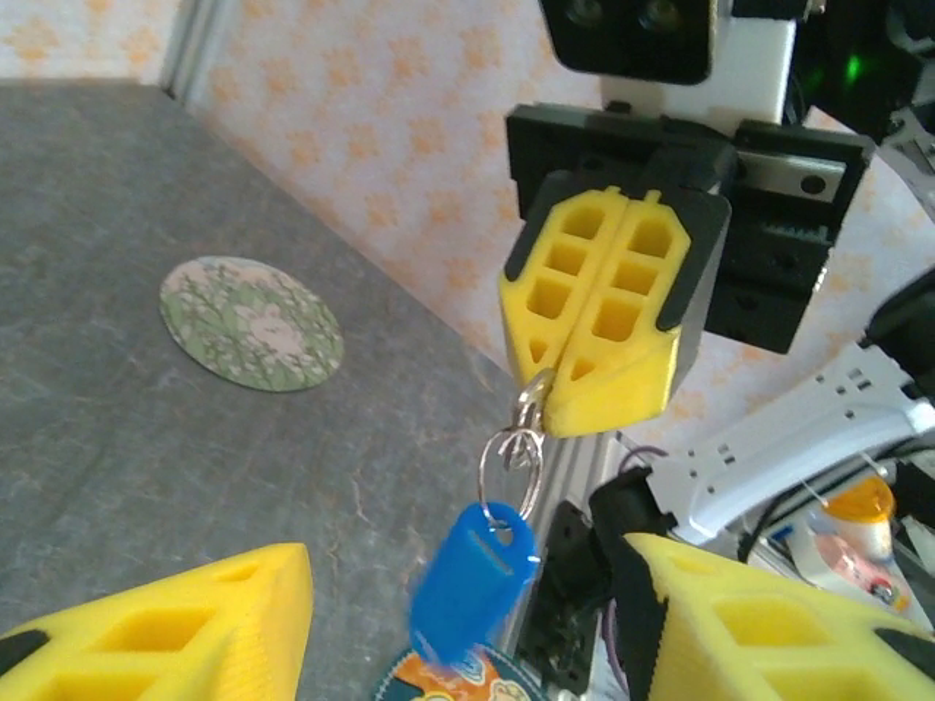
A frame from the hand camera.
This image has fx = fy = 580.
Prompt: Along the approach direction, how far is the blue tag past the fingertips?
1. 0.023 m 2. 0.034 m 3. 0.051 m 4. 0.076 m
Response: 1.

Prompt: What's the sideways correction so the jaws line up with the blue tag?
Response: 0.002 m to the right.

